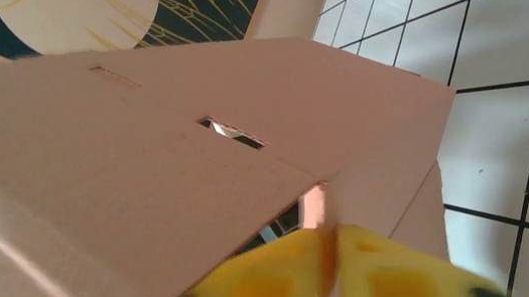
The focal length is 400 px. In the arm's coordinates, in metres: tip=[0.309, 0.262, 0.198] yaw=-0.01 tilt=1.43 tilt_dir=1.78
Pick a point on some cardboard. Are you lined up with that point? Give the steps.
Cardboard: pixel (126, 199)
Spot straight below the gripper: (328, 249)
Gap right in the picture ≈ 0.003 m
Gap up in the picture ≈ -0.005 m, ignoring height (the point only appears above the landing spot because of the viewpoint)
Picture right, in the arm's axes = (cos(yaw), sin(yaw)) = (cos(-0.01), sin(-0.01)) = (1.000, -0.010)
Picture up, in the arm's axes = (-sin(yaw), cos(yaw)) = (0.010, 1.000)
Move = gap right × picture right + gap up × picture up = 0.003 × (1.000, -0.010) + (-0.005) × (0.010, 1.000) = (0.003, -0.005) m
Target = tip + move = (0.309, 0.262) + (0.003, -0.005) = (0.312, 0.257) m
Distance to move = √(0.003² + (-0.005)²) = 0.006 m
Lined up (within 0.02 m)? 0.006 < 0.02, so yes
